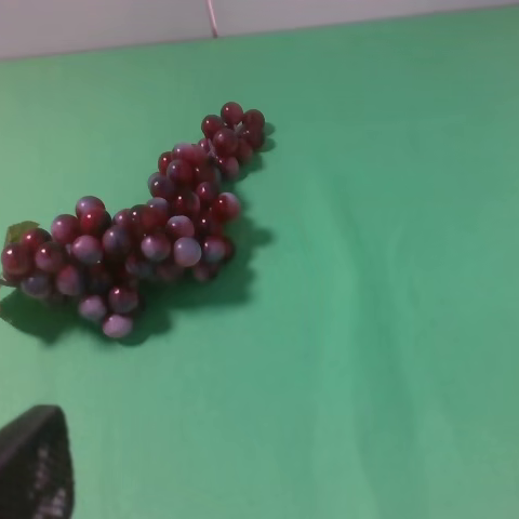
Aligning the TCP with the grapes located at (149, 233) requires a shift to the left.
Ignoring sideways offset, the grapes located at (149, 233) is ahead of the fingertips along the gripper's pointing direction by 28.8 centimeters.
